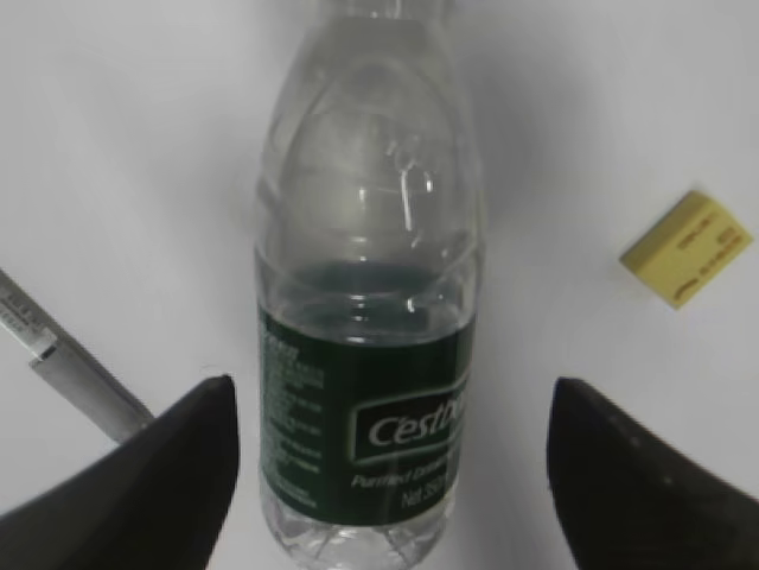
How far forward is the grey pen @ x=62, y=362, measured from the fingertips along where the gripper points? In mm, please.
67mm
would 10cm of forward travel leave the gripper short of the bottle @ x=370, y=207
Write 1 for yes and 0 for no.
0
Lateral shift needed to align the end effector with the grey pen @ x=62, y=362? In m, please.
left by 0.106m
